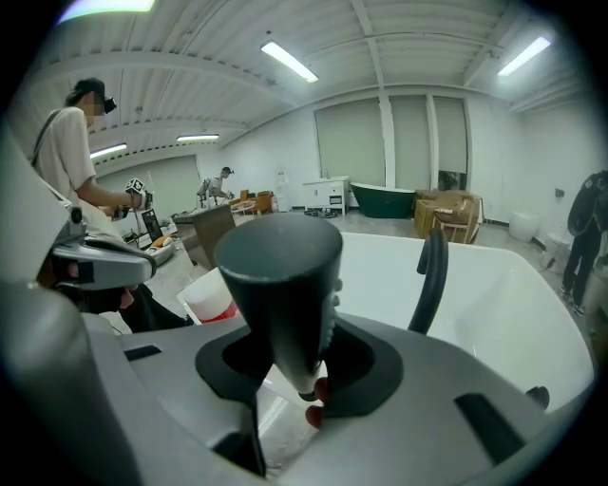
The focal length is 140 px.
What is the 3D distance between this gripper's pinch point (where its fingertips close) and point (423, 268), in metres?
0.299

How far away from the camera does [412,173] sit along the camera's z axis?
8.267ft

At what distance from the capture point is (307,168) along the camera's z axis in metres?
3.622

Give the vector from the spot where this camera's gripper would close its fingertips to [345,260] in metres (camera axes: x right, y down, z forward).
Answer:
(0.240, 0.061, 0.703)

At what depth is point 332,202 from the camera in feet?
10.328

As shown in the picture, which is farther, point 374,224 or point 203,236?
point 374,224

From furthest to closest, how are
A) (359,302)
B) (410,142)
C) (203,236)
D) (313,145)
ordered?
(313,145) > (410,142) > (203,236) > (359,302)

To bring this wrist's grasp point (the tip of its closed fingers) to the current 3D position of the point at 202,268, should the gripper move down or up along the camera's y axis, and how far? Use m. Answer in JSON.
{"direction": "down", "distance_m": 0.352}

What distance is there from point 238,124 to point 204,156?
2193mm

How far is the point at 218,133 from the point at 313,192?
3.924 meters

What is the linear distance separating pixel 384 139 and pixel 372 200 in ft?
4.831

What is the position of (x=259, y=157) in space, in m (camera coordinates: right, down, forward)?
(-1.456, -2.710, 4.134)

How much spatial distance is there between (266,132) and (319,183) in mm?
2541

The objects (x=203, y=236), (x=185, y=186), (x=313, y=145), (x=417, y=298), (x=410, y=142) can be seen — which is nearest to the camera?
(x=417, y=298)

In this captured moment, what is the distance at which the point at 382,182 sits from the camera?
295.7cm

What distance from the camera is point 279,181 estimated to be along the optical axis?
12.807ft

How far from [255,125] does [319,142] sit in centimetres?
213.0

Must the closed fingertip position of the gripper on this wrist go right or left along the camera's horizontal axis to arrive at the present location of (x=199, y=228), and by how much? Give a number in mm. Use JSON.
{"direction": "left", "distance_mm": 1056}

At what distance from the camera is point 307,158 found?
3.492 m

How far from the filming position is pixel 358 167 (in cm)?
306.5

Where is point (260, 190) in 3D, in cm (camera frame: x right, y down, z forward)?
(-153.2, -175.9, 470.4)

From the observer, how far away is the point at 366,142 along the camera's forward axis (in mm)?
2733

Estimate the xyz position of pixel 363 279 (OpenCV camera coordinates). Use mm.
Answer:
(337, 223, 780)

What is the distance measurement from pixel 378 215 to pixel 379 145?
162.2cm

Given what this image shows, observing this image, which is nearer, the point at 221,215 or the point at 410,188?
the point at 221,215

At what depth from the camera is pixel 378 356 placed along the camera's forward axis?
61mm

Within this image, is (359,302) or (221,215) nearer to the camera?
(359,302)
